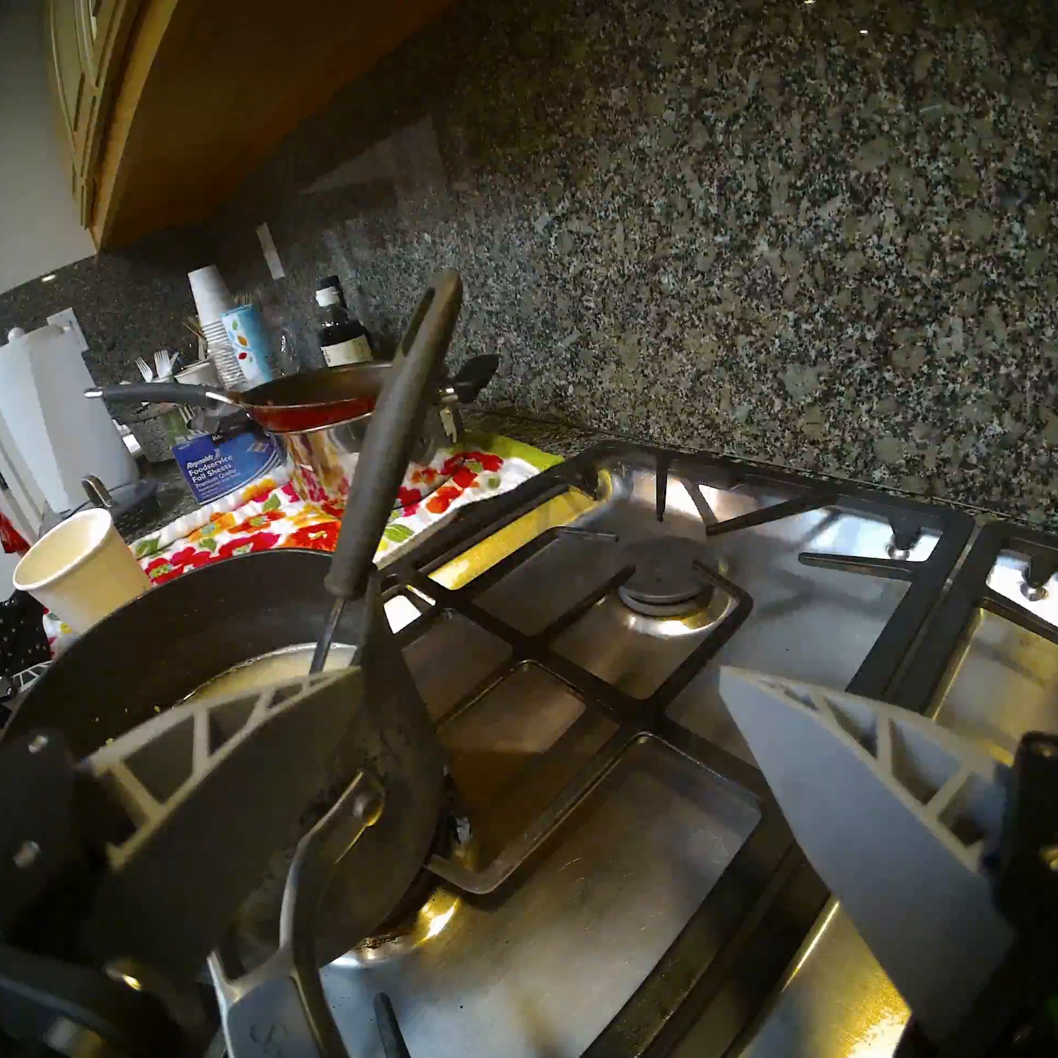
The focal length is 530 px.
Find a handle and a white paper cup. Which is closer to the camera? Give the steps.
Handle: pixel (397, 420), depth ~ 18.1 cm
White paper cup: pixel (79, 569), depth ~ 33.2 cm
Compare the depths: 18.1 < 33.2
Answer: handle
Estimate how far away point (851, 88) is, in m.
0.269
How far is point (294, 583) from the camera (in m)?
0.237
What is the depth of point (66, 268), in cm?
106.5
